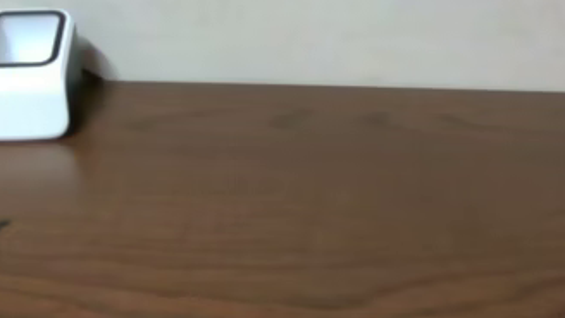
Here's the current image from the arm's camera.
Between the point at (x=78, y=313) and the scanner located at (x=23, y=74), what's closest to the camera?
the point at (x=78, y=313)
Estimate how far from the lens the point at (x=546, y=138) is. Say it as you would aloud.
fifty-three centimetres
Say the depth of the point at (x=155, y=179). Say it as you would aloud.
forty-five centimetres
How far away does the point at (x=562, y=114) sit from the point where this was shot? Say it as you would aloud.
fifty-eight centimetres
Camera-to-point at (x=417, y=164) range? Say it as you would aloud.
forty-eight centimetres
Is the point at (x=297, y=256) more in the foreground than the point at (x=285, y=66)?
yes
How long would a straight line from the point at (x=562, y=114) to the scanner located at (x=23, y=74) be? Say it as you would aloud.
fifty-two centimetres
